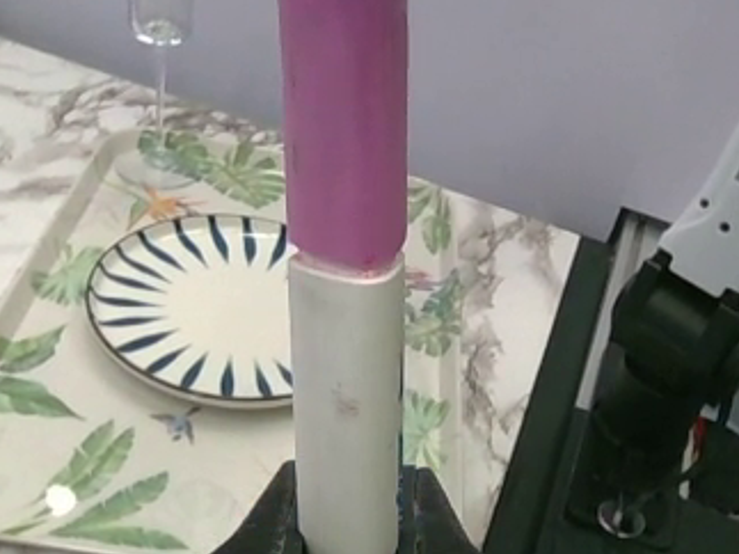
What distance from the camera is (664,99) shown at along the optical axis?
800mm

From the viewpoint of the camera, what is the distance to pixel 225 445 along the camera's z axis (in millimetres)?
541

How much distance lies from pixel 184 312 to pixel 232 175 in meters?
0.209

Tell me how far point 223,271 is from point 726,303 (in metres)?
0.349

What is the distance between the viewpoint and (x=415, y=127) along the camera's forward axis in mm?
892

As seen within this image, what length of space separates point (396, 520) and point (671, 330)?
451 mm

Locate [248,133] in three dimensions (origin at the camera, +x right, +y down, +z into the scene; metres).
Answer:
(-0.113, -0.133, 0.866)

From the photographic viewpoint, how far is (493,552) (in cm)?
52.1

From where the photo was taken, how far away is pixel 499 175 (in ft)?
2.906

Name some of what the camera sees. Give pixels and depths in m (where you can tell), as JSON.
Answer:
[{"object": "striped plate", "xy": [193, 282], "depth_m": 0.647}, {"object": "leaf-patterned tray", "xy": [8, 468], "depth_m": 0.503}, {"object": "stemmed glass", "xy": [159, 40]}, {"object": "pink pen cap", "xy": [342, 113], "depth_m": 0.085}]

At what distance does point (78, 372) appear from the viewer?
570 millimetres

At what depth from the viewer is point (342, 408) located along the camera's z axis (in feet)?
0.315

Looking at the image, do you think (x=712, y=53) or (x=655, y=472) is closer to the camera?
(x=655, y=472)

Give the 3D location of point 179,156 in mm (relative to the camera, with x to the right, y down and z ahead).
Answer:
(-165, -103, 803)

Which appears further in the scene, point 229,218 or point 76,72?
point 76,72

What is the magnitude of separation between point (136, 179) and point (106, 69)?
272 mm

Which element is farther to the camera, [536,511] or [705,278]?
[536,511]

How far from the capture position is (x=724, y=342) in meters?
0.510
